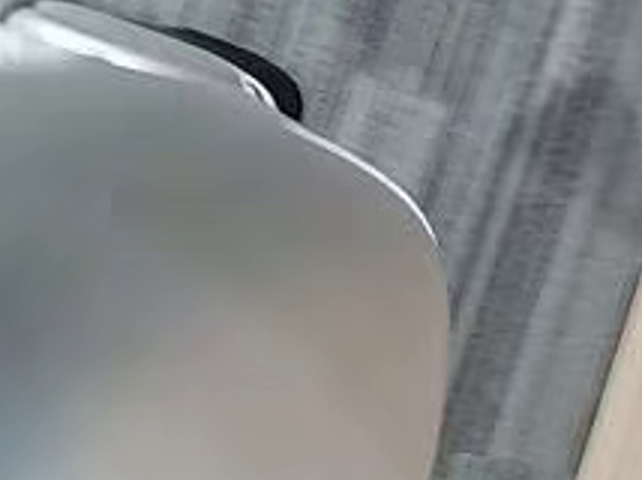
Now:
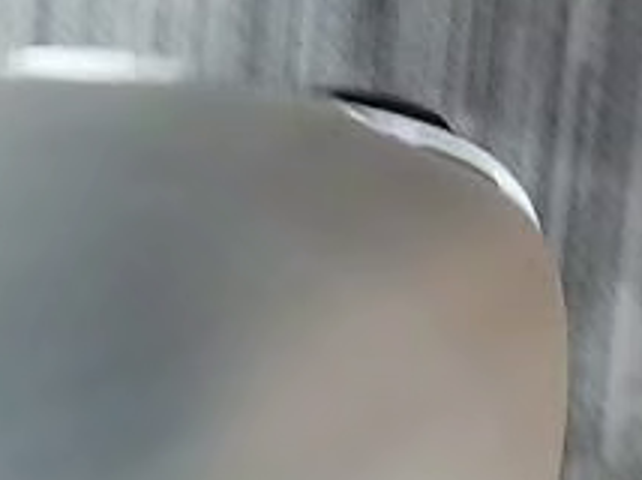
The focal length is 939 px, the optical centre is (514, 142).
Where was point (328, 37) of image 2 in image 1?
[328, 0]
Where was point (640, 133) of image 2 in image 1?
[593, 157]
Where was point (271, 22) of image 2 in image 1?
out of view
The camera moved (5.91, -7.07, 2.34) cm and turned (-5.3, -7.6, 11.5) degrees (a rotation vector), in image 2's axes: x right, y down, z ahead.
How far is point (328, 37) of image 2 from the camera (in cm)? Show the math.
In image 1: (328, 0)
Lens distortion: small
With the camera's turn undone = (328, 0) rotated by (5.3, 7.6, -11.5) degrees = (419, -59)
Parallax in y = -59 − 37 = -96 px
Pixels from centre = -59 − 142 = -201 px
Depth = (focal length × move down − pixels from centre × move ahead) / parallax = (939 × (-7.07) − (-201) × 2.34) / (-96) = (-6638.73 − (-470.34)) / (-96) = -6168.39 / (-96) = 64.3 cm
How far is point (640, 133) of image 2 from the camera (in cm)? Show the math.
In image 1: (593, 157)
Lens distortion: small
With the camera's turn undone = (593, 157) rotated by (5.3, 7.6, -11.5) degrees = (713, 41)
Parallax in y = 41 − 133 = -92 px
Pixels from centre = 41 − 142 = -101 px
Depth = (focal length × move down − pixels from centre × move ahead) / parallax = (939 × (-7.07) − (-101) × 2.34) / (-92) = (-6638.73 − (-236.34)) / (-92) = -6402.39 / (-92) = 69.6 cm
